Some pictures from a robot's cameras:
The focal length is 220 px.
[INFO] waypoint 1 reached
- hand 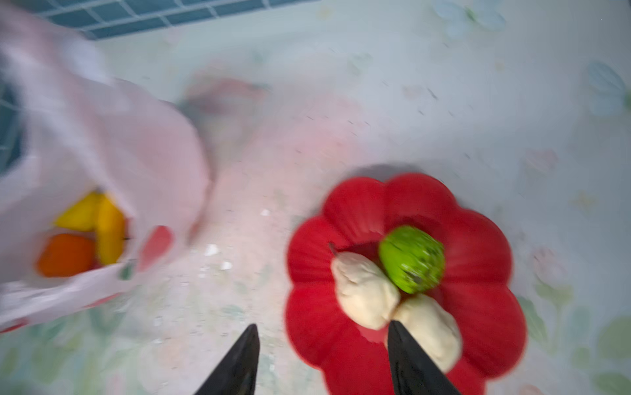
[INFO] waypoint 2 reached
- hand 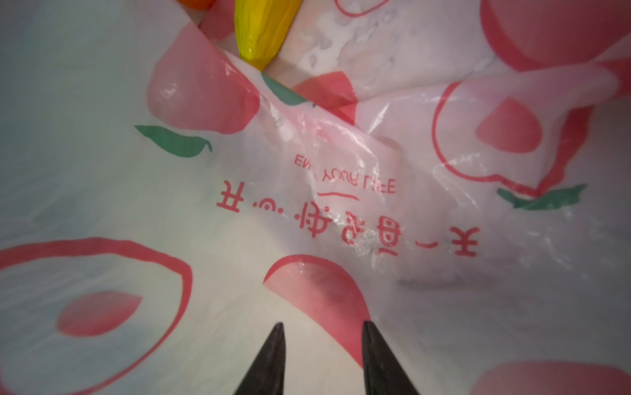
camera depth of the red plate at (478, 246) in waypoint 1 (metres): 0.253
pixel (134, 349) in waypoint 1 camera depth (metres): 0.334
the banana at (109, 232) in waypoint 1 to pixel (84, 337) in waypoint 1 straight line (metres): 0.157
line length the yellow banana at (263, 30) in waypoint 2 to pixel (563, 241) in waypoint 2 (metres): 0.181
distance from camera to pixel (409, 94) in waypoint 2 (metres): 0.110
